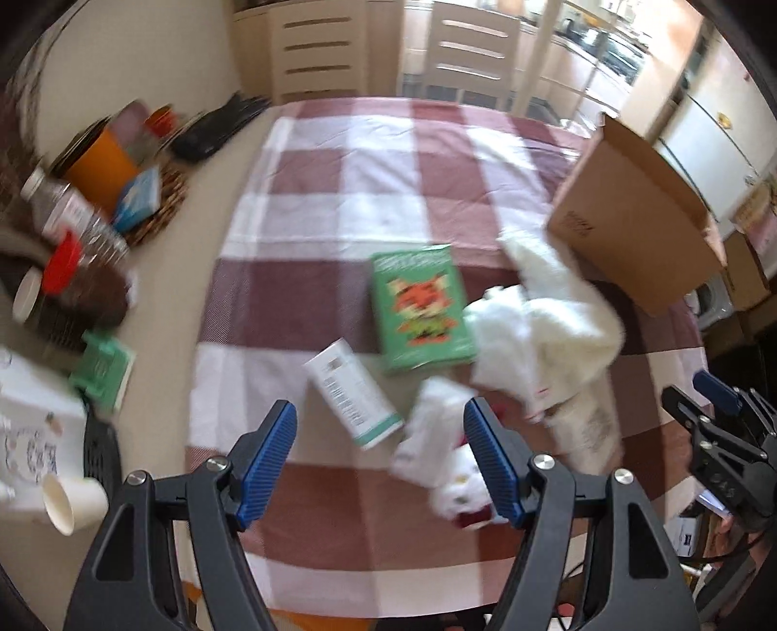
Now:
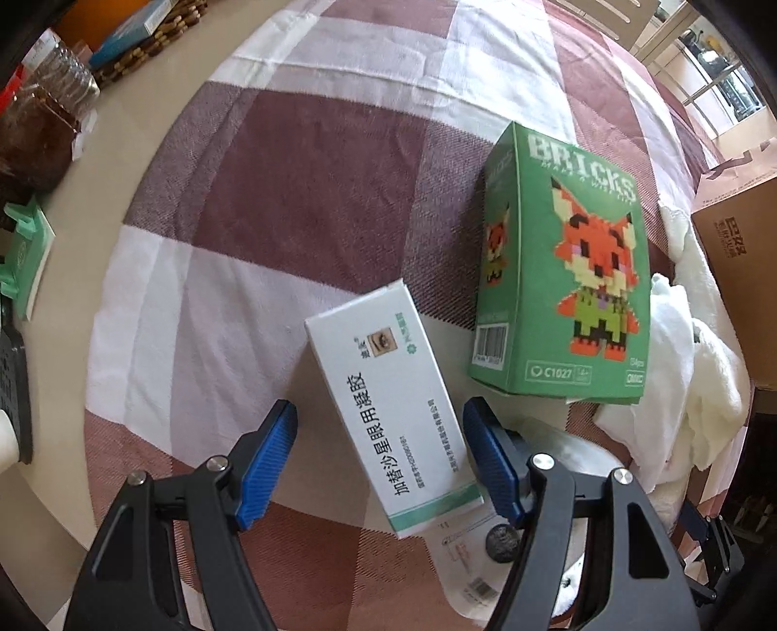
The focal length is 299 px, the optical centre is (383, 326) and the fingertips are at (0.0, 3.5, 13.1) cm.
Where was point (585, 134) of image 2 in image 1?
[432, 221]
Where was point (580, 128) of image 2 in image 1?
[431, 219]
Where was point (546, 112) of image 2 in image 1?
[405, 222]
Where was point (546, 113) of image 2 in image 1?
[404, 223]
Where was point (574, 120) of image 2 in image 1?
[428, 215]
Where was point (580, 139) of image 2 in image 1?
[431, 227]
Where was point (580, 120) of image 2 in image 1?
[432, 212]
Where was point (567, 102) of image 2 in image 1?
[423, 203]
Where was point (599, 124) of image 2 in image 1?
[447, 207]
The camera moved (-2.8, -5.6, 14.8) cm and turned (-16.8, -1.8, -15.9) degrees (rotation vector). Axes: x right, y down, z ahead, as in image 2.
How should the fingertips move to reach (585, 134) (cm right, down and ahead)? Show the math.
In image 1: (432, 221)
Lens distortion: too large to triangulate
Depth by eye ≈ 14.0 cm
Right of the camera ≈ 14.3 cm
Down from the camera ≈ -13.5 cm
From the fingertips = (right, down, depth) − fingertips = (14.3, -13.5, 14.0) − (0.0, 3.5, 13.1) = (14.3, -17.0, 0.9) cm
Would the fingertips close on that exact spot? no
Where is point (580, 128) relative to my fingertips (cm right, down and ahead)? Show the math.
In image 1: (431, 219)
Lens distortion: too large to triangulate
Depth by eye ≈ 14.0 cm
Right of the camera ≈ 13.9 cm
Down from the camera ≈ -14.0 cm
From the fingertips = (right, down, depth) − fingertips = (13.9, -14.0, 14.0) − (0.0, 3.5, 13.1) = (13.9, -17.5, 0.9) cm
Would the fingertips close on that exact spot? no
